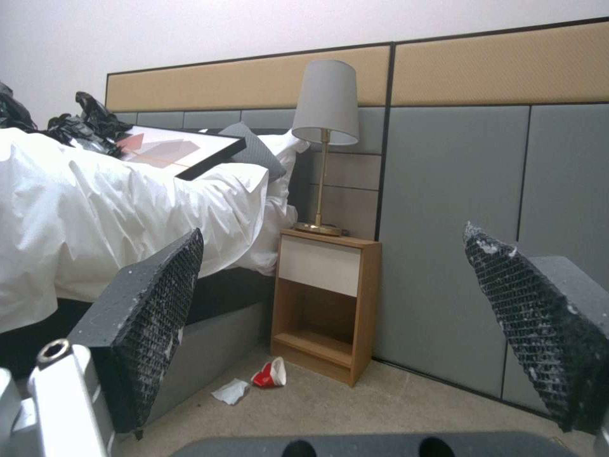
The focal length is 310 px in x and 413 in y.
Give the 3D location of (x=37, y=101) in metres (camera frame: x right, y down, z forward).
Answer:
(-2.387, -0.856, 2.776)

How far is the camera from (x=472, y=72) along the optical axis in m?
1.312

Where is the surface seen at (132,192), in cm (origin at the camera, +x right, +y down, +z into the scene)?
(-42.8, -6.7, 77.5)

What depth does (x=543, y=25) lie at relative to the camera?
1.224 m

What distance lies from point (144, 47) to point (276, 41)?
106.7 cm

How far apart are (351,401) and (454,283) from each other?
59.4 cm

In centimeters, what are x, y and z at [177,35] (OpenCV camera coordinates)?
(-86.6, -99.0, 212.3)

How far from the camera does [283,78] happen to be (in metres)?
1.803

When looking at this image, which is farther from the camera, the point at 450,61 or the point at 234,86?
the point at 234,86

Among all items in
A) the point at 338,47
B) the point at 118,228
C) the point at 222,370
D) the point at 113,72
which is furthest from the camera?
the point at 113,72

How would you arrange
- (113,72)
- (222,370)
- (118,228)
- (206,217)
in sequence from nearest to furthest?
1. (118,228)
2. (206,217)
3. (222,370)
4. (113,72)

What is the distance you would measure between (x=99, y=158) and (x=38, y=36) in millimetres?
2993

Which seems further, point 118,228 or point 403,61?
point 403,61

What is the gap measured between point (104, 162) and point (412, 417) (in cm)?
111.7

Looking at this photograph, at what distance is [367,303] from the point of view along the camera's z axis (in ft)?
4.351

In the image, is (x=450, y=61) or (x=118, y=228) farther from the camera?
(x=450, y=61)

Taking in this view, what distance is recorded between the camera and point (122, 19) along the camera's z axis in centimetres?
231.8

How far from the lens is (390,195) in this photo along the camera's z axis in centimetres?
146.9

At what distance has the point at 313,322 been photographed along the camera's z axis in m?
1.603

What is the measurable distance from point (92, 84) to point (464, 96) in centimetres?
266.4

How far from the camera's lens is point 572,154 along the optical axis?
3.748 ft

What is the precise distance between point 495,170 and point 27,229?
1469 millimetres

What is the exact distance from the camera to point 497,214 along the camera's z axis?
126.2cm
